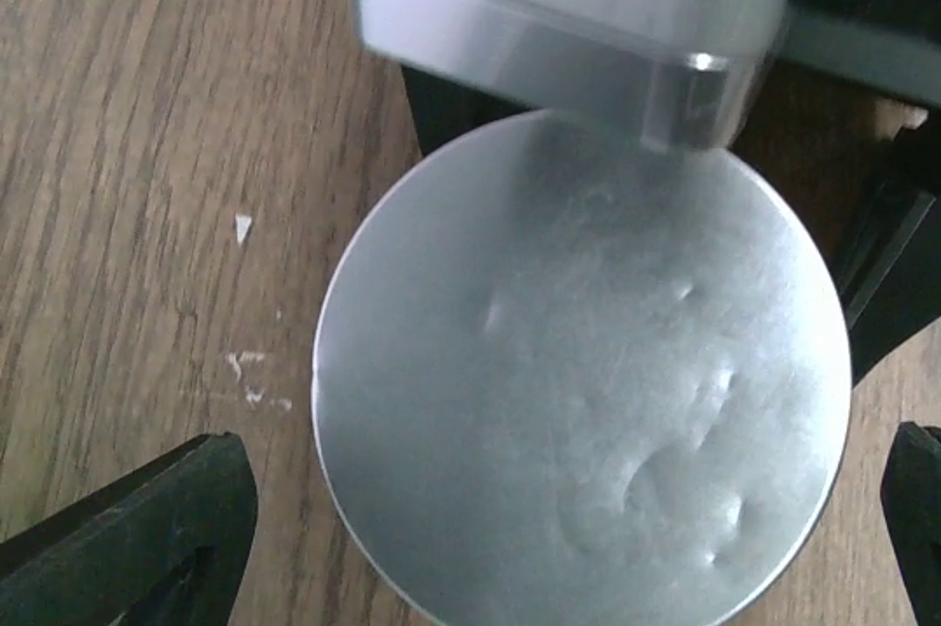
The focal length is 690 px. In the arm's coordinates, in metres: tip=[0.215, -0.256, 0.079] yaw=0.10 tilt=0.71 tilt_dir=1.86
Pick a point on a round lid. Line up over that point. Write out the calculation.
Round lid: at (583, 349)
Where the gripper would land: (574, 470)
Error right in the image ≈ 0.002 m
Error up in the image ≈ 0.018 m
Image right, in the arm's axes = (cos(yaw), sin(yaw)) = (cos(0.10), sin(0.10)) = (0.995, 0.100)
Image up, in the arm's axes = (-sin(yaw), cos(yaw)) = (-0.100, 0.995)
Move = error right × image right + error up × image up = 0.002 × (0.995, 0.100) + 0.018 × (-0.100, 0.995) = (0.000, 0.018) m
Goal = tip + move = (0.215, -0.256) + (0.000, 0.018) = (0.215, -0.238) m
Distance to move = √(0.000² + 0.018²) = 0.018 m
Lined up to begin with (within 0.02 m)? 0.018 < 0.02, so yes
